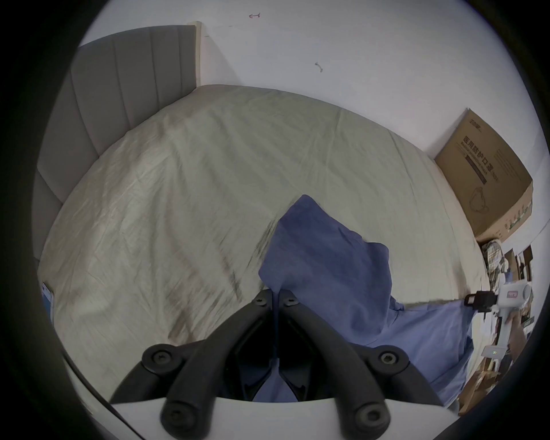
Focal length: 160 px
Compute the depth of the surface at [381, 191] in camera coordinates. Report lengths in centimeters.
30 cm.

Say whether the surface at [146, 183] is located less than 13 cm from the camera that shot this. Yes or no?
No.

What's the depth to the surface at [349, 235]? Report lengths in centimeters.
22 cm.

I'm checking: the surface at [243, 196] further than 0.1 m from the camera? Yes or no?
Yes.

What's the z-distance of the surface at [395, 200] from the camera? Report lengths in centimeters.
30 cm.

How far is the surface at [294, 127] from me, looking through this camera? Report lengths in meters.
0.38 m.

